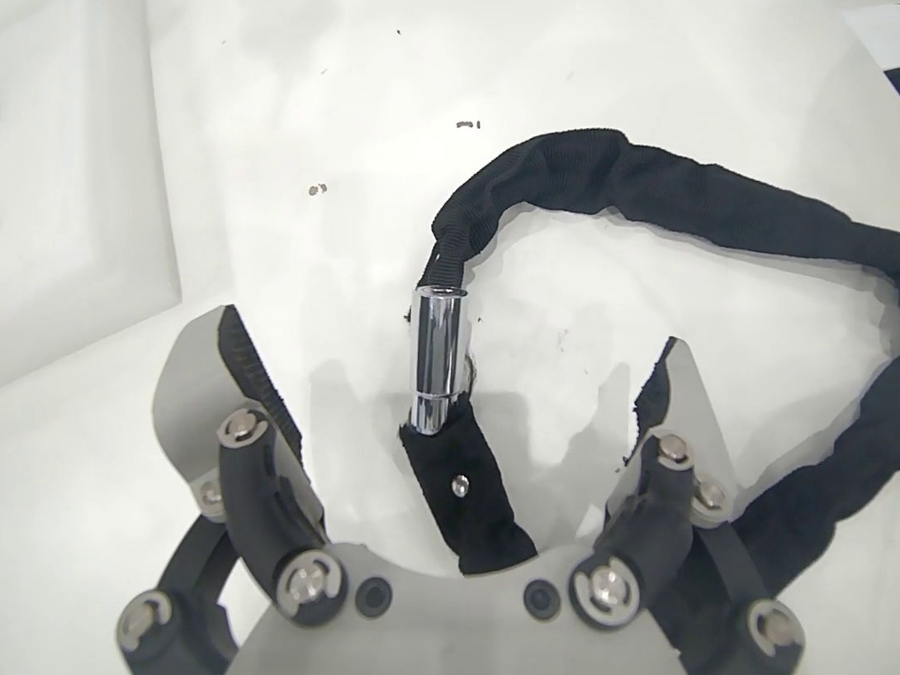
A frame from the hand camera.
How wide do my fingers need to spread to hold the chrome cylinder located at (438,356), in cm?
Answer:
2 cm.
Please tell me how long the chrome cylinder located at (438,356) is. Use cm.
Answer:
5 cm.
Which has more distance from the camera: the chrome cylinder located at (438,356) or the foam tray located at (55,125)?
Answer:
The foam tray.
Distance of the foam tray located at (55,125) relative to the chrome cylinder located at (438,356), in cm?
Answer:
22 cm.
